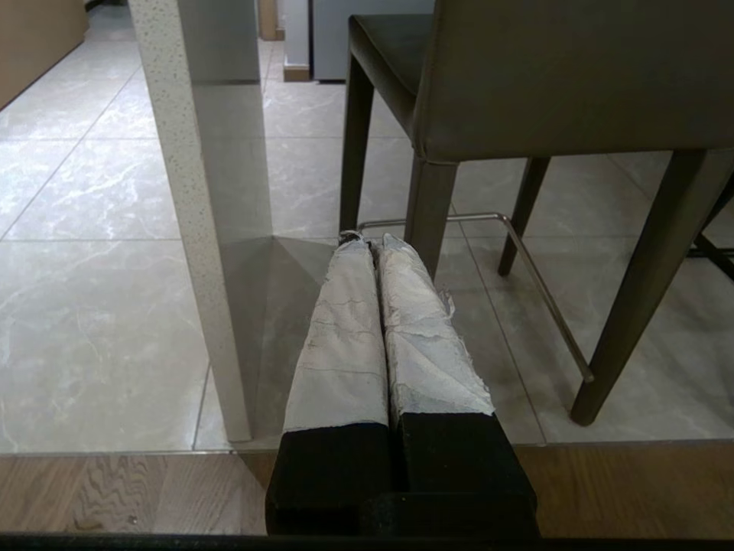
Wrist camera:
Is the spot at pixel column 536, row 173 located more distant from the camera compared to the spot at pixel column 63, row 132? (Y/N)
N

which is nearer, the spot at pixel column 619, row 370 or the spot at pixel column 105, row 134
Reply in plain English.
The spot at pixel column 619, row 370.

Which one is farther, camera-wise: the spot at pixel column 247, row 23 or the spot at pixel column 8, row 125? Reply in plain English.
the spot at pixel column 8, row 125

Distance of the spot at pixel column 120, row 69 from the lens? Round it. Reply in plain English.
It's about 2.2m away.

Q: distance between the spot at pixel column 536, row 173 and the spot at pixel column 105, row 134? Round it. Reply in plain English.
It's about 1.5m.

